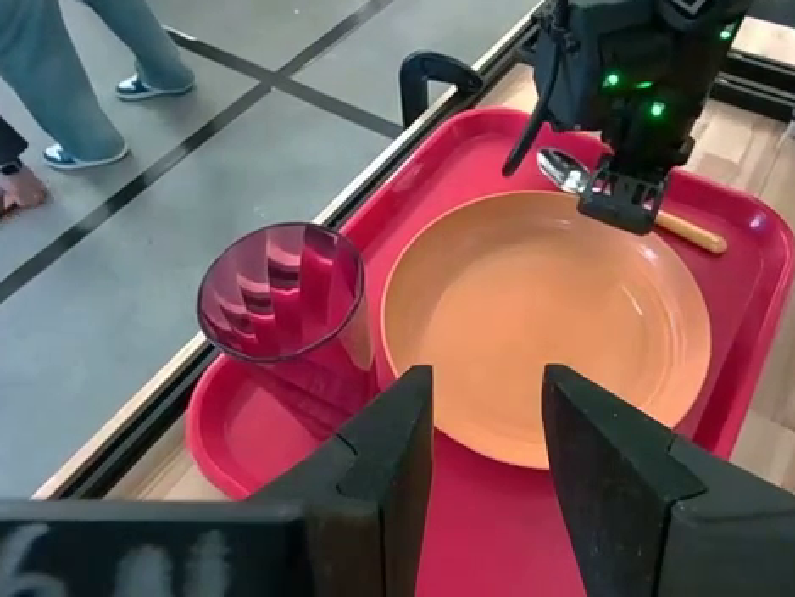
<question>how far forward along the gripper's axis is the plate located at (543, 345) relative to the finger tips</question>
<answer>Roughly 0.306 metres ahead of the tips.</answer>
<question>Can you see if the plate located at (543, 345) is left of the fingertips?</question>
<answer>no</answer>
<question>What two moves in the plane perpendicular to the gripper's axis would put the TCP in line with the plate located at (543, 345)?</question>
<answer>The gripper should go 0.068 metres right and 0.132 metres down.</answer>
